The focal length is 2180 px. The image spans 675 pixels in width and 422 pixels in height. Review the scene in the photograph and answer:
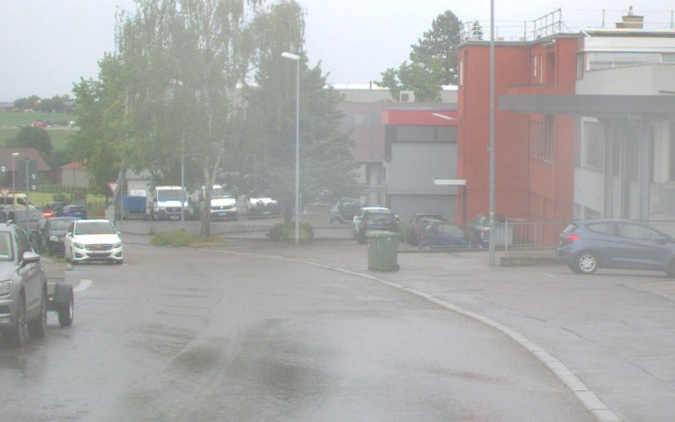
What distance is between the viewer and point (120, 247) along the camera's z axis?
7588 cm

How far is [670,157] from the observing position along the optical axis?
231ft

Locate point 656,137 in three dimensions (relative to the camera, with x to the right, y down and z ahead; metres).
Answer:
(10.81, -2.49, 73.91)

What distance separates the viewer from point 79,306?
3476 centimetres

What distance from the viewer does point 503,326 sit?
3112cm

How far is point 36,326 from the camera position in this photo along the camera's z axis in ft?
92.9

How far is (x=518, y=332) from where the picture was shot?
29.3 m

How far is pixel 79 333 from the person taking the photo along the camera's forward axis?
100 ft

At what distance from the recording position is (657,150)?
243 ft

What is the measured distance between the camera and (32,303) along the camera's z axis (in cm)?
2810
